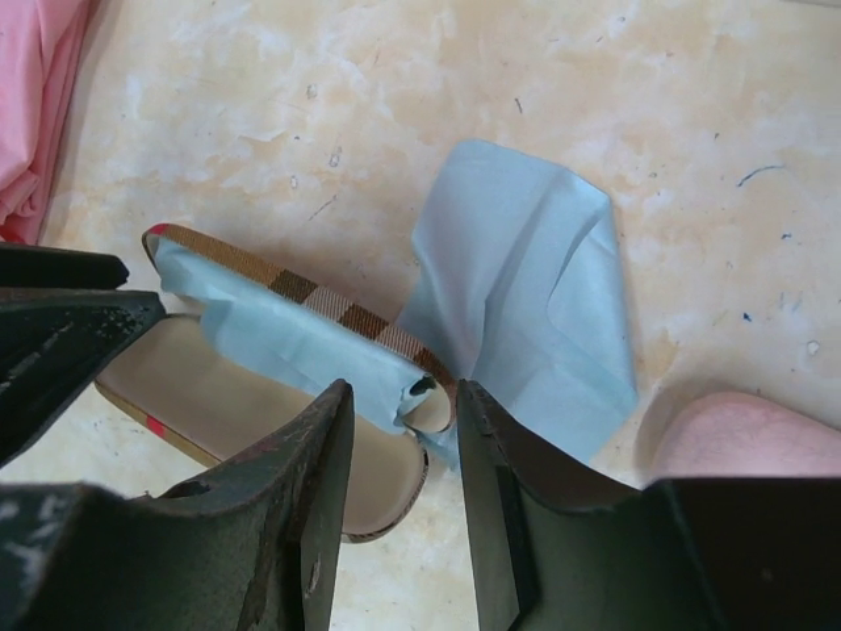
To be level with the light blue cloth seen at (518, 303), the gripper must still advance 0.072 m.
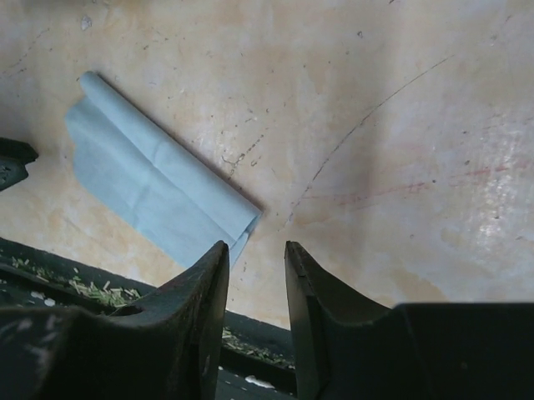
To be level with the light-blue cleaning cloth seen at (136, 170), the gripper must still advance 0.067 m.
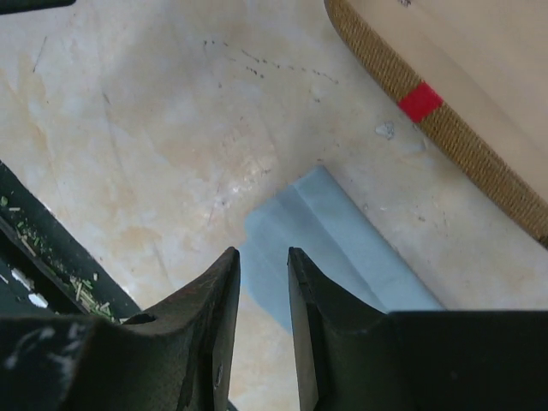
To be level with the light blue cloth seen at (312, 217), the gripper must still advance 0.027 m.
